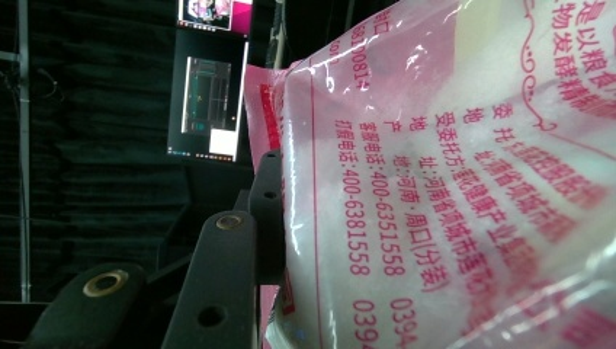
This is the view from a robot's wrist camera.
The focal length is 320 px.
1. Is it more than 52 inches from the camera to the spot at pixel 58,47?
Yes.
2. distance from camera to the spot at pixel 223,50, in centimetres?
194.0 centimetres.
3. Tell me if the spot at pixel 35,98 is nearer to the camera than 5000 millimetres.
Yes.
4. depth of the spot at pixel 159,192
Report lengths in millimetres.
2461 millimetres.
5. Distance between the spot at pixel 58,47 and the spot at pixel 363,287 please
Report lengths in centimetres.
294.2 centimetres.
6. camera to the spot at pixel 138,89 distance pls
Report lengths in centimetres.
232.8 centimetres.
